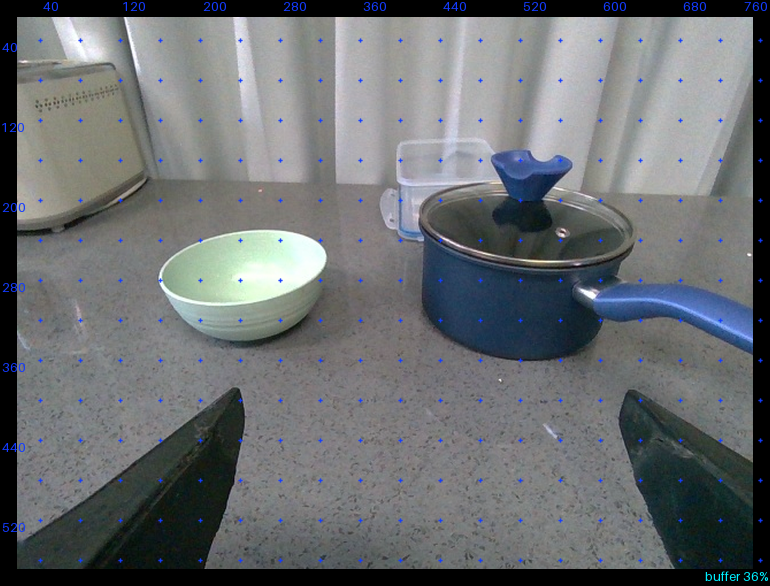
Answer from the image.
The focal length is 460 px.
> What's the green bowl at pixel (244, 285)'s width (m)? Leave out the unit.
0.119
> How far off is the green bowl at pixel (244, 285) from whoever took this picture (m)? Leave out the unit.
0.435
